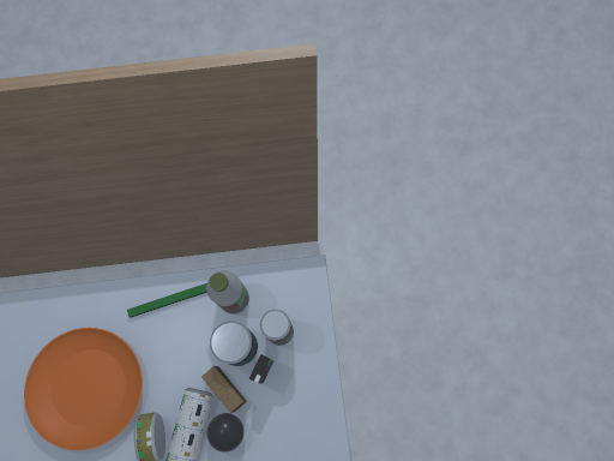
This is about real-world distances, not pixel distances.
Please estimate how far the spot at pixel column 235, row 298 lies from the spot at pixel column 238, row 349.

8.9 centimetres.

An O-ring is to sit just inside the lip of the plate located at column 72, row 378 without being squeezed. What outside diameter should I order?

21.4 centimetres.

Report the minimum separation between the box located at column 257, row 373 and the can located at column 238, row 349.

1.9 centimetres.

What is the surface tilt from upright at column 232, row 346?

90°.

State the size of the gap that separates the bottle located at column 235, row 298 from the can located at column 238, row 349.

2.6 centimetres.

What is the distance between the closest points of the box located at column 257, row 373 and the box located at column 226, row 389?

3.6 centimetres.

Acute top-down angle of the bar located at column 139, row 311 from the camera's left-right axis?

19°.

